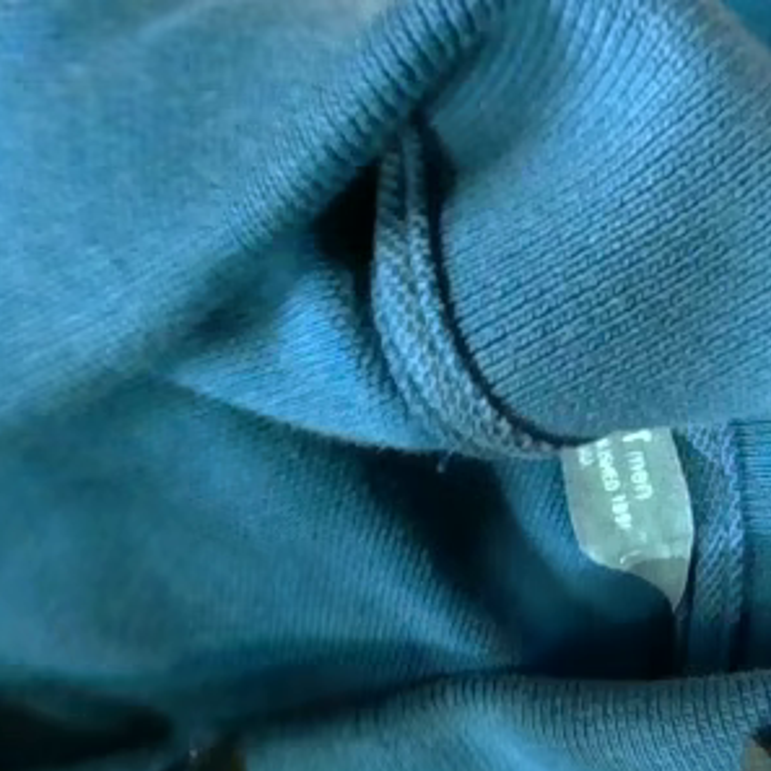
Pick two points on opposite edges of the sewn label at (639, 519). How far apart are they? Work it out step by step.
True size ≈ 1.7 cm
Endpoints: (574, 531), (692, 511)
Apparent size = √((692 - 574)² + (531 - 511)²) = 120 px
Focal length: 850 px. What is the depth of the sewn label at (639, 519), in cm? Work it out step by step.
Distance from the camera = focal length · true size / apparent size = 850 · 1.7 / 120 = 12.0 cm
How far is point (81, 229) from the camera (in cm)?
10.2
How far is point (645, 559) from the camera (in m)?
0.119
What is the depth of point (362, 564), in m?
0.120
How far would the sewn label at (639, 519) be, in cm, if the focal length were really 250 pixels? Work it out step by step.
Distance from the camera = focal length · true size / apparent size = 250 · 1.7 / 120 = 3.5 cm
